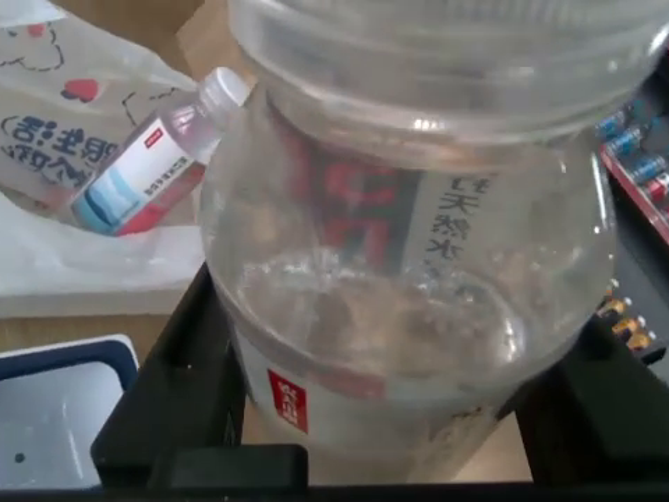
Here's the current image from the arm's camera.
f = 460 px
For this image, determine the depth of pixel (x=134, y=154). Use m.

0.30 m.

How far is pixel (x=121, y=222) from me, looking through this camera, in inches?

13 in.

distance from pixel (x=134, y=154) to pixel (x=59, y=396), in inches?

6 in.

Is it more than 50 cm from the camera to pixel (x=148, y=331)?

Nope.

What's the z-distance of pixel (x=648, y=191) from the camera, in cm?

153 cm.

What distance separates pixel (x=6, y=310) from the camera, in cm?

26 cm.

